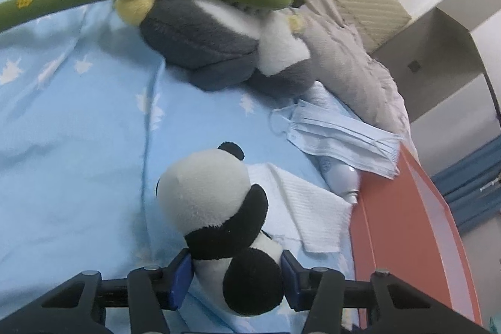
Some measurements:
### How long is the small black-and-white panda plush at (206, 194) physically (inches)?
3.6 in

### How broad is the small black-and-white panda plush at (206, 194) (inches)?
1.8 in

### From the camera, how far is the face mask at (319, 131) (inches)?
15.8 in

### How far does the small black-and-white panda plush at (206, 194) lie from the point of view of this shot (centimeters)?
14.0 cm

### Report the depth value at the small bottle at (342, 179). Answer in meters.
0.382 m

